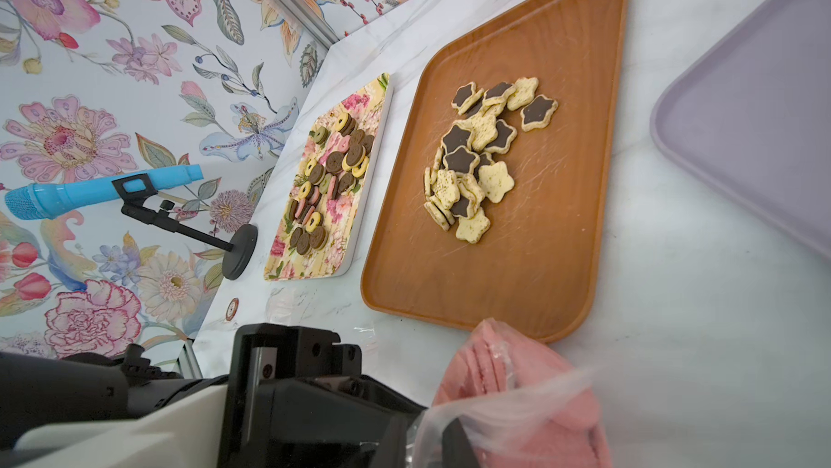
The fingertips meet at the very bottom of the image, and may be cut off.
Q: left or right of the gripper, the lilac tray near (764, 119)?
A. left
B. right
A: B. right
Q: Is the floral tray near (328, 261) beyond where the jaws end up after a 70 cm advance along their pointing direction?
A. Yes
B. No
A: B. No
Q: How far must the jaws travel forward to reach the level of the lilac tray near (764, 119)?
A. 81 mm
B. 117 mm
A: B. 117 mm
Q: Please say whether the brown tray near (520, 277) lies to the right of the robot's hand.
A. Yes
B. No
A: A. Yes
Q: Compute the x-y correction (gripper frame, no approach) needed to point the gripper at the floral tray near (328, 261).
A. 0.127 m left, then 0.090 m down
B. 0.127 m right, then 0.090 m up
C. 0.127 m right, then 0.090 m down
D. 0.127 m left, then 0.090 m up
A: A. 0.127 m left, then 0.090 m down
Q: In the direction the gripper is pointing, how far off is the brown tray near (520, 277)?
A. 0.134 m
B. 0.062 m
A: A. 0.134 m
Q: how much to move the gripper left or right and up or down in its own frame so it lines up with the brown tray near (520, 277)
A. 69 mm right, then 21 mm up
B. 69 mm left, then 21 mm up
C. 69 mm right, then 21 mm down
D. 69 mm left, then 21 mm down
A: C. 69 mm right, then 21 mm down
